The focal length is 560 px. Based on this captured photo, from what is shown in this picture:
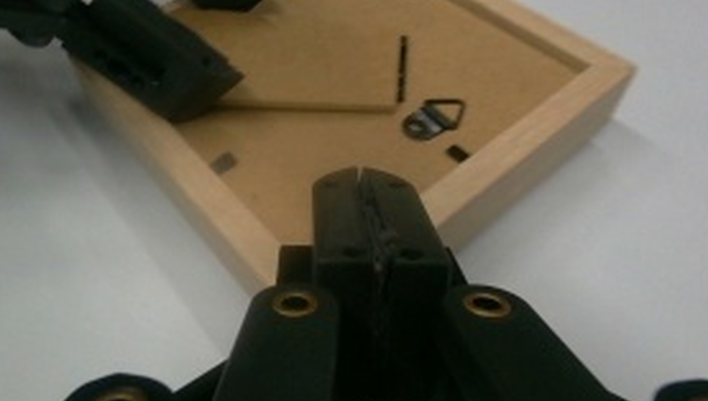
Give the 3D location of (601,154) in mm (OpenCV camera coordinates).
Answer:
(77, -15, 182)

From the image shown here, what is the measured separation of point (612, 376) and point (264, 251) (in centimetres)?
8.9

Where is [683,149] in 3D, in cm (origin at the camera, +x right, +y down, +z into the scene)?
(10.3, -1.6, 18.3)

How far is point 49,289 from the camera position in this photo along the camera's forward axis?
0.490 feet

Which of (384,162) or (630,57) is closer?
(384,162)

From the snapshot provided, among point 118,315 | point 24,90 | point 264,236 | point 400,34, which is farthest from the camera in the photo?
point 24,90

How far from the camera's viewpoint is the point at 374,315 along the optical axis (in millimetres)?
75

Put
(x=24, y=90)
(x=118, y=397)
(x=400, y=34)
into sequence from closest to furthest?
(x=118, y=397)
(x=400, y=34)
(x=24, y=90)

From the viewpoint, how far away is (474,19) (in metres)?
0.179

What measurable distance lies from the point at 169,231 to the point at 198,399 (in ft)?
0.357

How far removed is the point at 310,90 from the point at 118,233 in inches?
2.81

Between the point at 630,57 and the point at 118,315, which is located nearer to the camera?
the point at 118,315

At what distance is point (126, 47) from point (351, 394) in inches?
3.85

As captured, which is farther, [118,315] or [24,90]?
[24,90]

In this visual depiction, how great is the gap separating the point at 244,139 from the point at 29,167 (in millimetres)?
84

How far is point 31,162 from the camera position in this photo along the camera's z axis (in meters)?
0.177

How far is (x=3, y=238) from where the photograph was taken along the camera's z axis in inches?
6.27

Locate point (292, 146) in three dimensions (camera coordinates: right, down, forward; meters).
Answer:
(-0.016, -0.014, 0.146)

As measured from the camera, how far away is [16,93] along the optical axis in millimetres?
197

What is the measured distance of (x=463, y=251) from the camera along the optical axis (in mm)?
160

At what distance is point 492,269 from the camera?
6.16 inches

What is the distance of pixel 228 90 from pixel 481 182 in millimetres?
68

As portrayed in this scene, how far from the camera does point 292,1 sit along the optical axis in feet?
0.607
